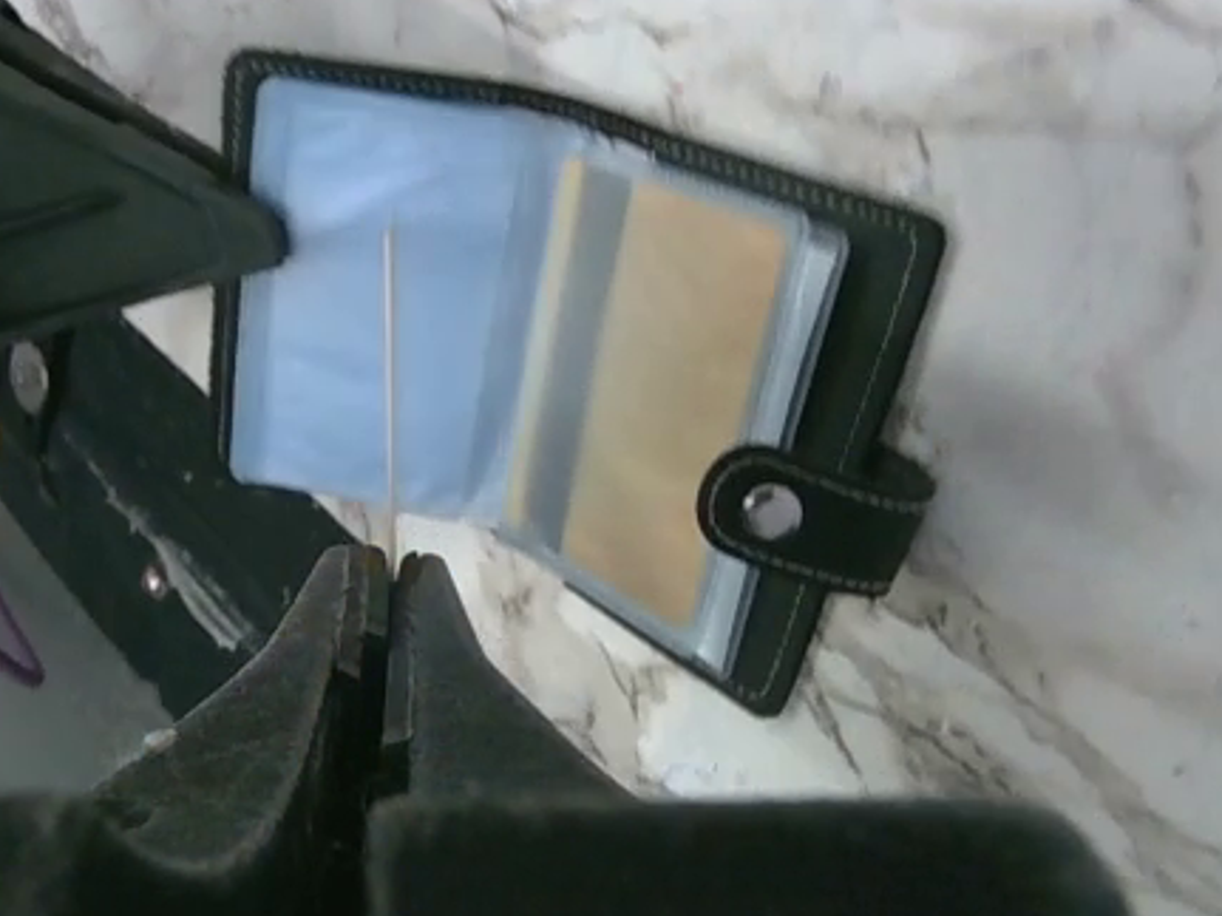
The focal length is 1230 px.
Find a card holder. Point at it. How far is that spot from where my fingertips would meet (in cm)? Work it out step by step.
Where the fingertips would meet: pixel (397, 575), depth: about 14.9 cm
Card holder: pixel (656, 319), depth: about 24.8 cm
Ahead = object depth - fingertip depth = 24.8 - 14.9 = 9.9 cm
Right of the fingertips: about 4.8 cm
Down from the fingertips: about -3.9 cm
Straight-line distance = sqrt(ahead^2 + right^2 + down^2) = sqrt(9.9^2 + 4.8^2 + (-3.9)^2) = 11.7 cm
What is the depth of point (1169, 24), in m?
0.18
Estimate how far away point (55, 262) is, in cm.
26.4
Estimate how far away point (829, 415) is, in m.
0.22
